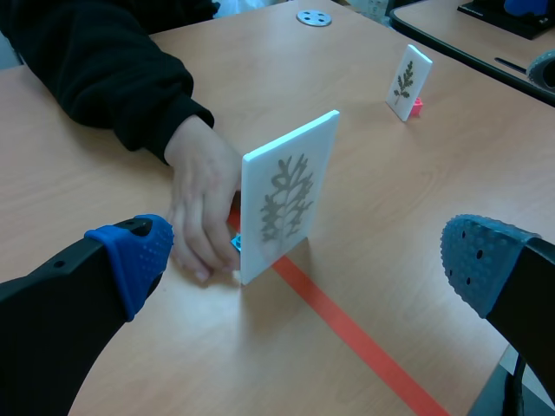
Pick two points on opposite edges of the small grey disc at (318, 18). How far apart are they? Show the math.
Physical span ≈ 6.8 cm
Opposite edges: (296, 15), (331, 20)
Apparent span = √((331 - 296)² + (20 - 15)²) = 35 px
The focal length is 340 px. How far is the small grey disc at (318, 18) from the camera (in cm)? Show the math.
Distance from the camera = focal length · physical span / apparent span = 340 · 6.8 / 35 = 66.1 cm
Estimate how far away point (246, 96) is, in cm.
47.2
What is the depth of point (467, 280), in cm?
9.8
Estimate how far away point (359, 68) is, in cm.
54.9
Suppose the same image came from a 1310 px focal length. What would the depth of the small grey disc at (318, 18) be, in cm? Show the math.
Distance from the camera = focal length · physical span / apparent span = 1310 · 6.8 / 35 = 254.5 cm
